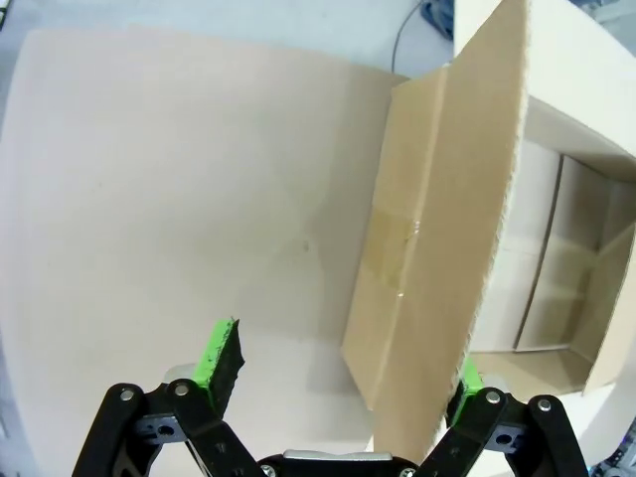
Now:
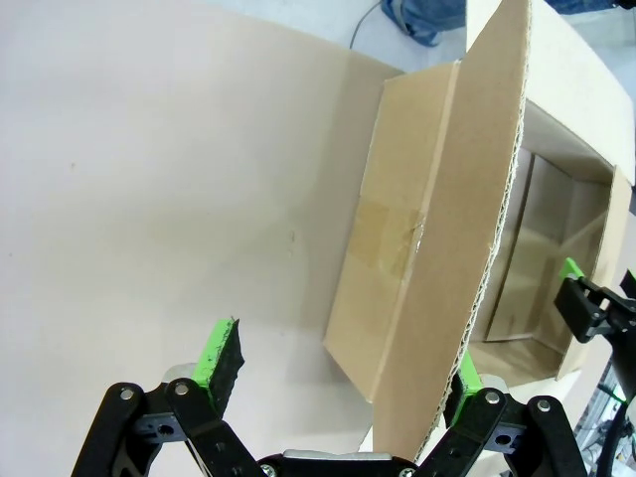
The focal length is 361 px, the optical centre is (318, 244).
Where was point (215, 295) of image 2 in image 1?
[233, 305]
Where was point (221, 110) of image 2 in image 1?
[231, 132]
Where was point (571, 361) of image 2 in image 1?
[603, 373]
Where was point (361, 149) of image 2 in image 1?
[372, 161]
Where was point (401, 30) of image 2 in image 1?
[442, 35]
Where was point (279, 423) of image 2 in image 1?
[300, 430]
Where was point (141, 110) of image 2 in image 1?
[158, 136]
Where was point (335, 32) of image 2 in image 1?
[374, 41]
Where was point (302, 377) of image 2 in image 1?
[321, 386]
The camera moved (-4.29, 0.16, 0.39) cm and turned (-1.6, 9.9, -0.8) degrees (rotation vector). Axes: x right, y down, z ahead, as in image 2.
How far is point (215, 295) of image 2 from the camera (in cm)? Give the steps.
In image 1: (233, 305)
Lens distortion: small
With the camera's turn undone = (233, 305) rotated by (1.6, -9.9, 0.8) degrees = (163, 296)
Parallax in x = 163 - 215 = -52 px
Pixels from centre = 163 - 318 = -155 px
Depth = (focal length * move right - pixels from centre * move ahead) / parallax = (361 * (-4.29) - (-155) * 0.39) / (-52) = (-1548.69 - (-60.45)) / (-52) = -1488.24 / (-52) = 28.6 cm
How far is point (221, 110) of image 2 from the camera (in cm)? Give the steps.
In image 1: (231, 132)
Lens distortion: too large to triangulate
Estimated depth ~ 26.1 cm
